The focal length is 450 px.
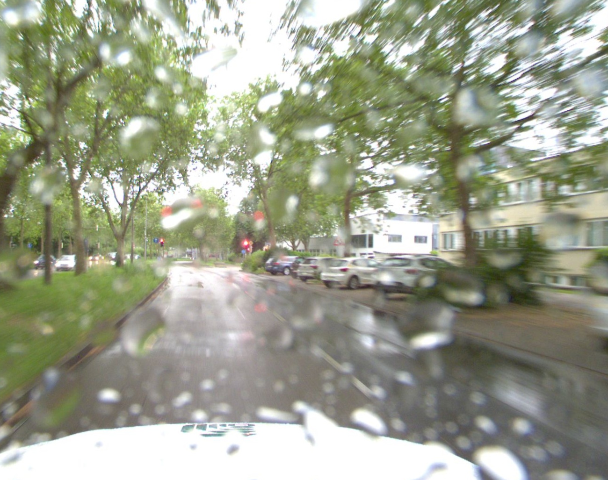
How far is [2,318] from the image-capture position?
699 cm

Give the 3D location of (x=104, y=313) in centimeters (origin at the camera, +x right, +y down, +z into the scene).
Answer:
(-418, 151, 881)

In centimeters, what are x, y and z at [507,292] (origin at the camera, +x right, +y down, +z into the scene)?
(549, 149, 1424)

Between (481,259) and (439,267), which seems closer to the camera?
(439,267)

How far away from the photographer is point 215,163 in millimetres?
34635

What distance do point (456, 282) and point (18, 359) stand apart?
35.8ft

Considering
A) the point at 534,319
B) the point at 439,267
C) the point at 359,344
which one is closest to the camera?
the point at 359,344

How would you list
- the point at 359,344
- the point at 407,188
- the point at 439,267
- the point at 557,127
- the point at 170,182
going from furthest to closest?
1. the point at 170,182
2. the point at 407,188
3. the point at 557,127
4. the point at 439,267
5. the point at 359,344

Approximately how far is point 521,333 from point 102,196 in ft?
114

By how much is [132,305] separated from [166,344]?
4830 millimetres

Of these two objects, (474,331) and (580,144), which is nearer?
(474,331)

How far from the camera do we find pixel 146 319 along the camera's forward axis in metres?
9.72

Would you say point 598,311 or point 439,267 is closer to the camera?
point 598,311

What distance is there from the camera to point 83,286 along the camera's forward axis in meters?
13.0

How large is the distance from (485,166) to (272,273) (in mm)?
20369

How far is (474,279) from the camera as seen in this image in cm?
1338

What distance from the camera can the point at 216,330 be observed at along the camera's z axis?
8461 mm

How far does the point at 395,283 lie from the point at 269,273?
73.3 feet

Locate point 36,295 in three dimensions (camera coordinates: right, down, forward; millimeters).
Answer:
(-6511, 1326, 9912)

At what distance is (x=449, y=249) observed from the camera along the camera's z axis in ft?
49.7

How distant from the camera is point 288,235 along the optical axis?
7692 cm

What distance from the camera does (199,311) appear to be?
11.2m

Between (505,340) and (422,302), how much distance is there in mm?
4698
